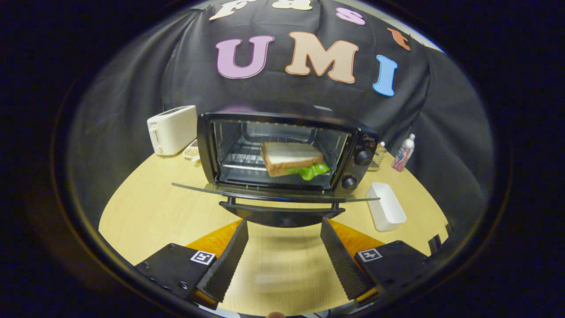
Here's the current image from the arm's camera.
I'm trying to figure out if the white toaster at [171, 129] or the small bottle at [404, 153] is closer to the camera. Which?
white toaster
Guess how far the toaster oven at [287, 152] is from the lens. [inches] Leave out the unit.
10.7
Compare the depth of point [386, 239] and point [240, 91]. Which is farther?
point [240, 91]
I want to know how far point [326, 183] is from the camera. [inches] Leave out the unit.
11.7
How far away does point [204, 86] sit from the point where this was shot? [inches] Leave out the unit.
22.3
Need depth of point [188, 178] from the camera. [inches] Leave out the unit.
12.2
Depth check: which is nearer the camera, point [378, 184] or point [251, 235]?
point [251, 235]
